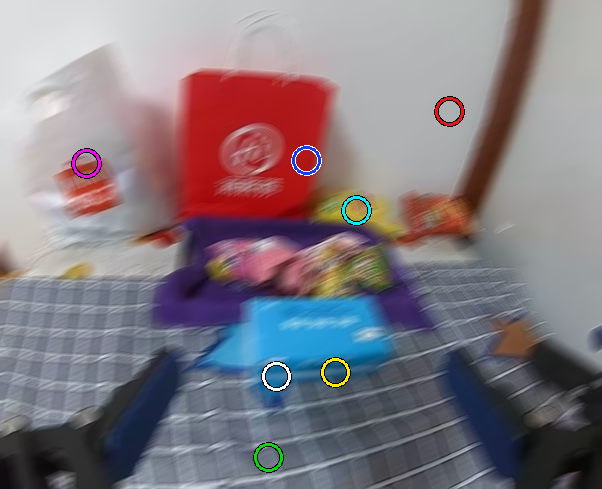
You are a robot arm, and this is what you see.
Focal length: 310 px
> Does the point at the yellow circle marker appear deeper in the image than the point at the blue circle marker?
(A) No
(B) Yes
(A) No
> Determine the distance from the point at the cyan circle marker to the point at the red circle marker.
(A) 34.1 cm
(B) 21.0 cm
(A) 34.1 cm
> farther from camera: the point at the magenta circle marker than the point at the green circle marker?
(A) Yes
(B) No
(A) Yes
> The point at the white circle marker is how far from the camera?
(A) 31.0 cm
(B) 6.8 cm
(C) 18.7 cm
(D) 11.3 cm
(A) 31.0 cm
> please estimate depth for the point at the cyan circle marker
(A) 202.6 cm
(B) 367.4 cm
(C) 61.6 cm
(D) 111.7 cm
(C) 61.6 cm
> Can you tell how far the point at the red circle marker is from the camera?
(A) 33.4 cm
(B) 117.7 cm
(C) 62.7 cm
(C) 62.7 cm
